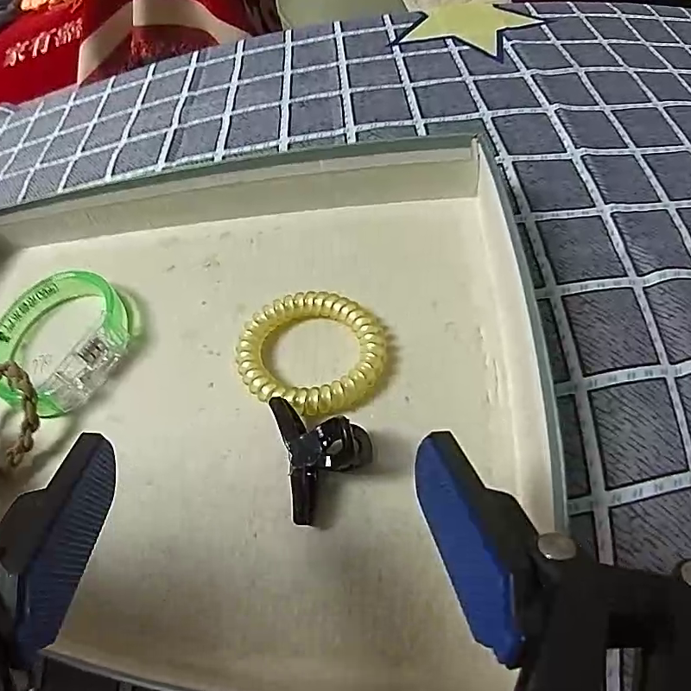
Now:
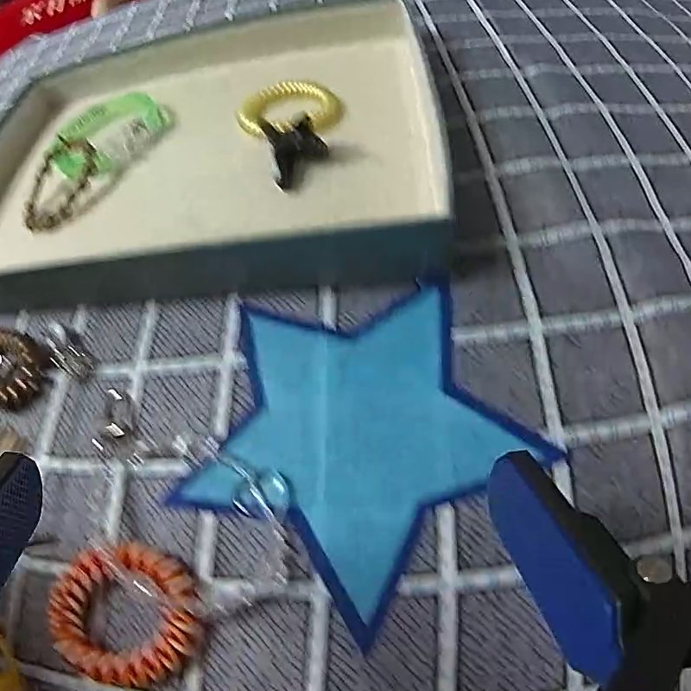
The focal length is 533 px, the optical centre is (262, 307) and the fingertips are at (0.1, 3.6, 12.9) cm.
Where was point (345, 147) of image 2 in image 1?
[394, 438]
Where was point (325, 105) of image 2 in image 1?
[366, 348]
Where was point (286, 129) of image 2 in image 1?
[307, 420]
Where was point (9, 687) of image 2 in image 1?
out of view
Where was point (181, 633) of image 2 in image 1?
out of view
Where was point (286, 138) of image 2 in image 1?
[307, 440]
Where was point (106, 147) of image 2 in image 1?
[51, 383]
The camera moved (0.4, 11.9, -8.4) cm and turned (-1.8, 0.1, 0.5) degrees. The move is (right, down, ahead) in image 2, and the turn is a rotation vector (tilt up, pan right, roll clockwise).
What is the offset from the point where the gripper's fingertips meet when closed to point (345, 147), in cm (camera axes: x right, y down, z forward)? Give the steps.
Match in image 1: (394, 438)
Lens distortion: small
Without the rotation = (394, 438) rotated by (1.8, -0.1, -0.5) degrees = (393, 419)
Parallax in y = 419 - 147 = 272 px
Pixels from centre = 419 - 307 = 112 px
Depth = (focal length * move down - pixels from centre * move ahead) / parallax = (533 * 11.9 - 112 * (-8.4)) / 272 = (6342.7 - (-940.8)) / 272 = 7283.5 / 272 = 26.8 cm
Right of the camera: about 4.3 cm
Down from the camera: about -8.4 cm
From the fingertips = (right, down, depth) - fingertips = (4.3, -8.4, 26.8) - (0.1, 3.6, 12.9) = (4.2, -12.0, 13.9) cm
Would the fingertips close on that exact spot? no
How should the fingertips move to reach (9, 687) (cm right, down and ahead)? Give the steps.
Match in image 1: out of view, so can't triangulate
Depth: about 14.1 cm
Right of the camera: about -9.2 cm
Down from the camera: about 13.9 cm
From the fingertips = (right, down, depth) - fingertips = (-9.2, 13.9, 14.1) - (0.1, 3.6, 12.9) = (-9.3, 10.3, 1.2) cm
Would the fingertips close on that exact spot? no
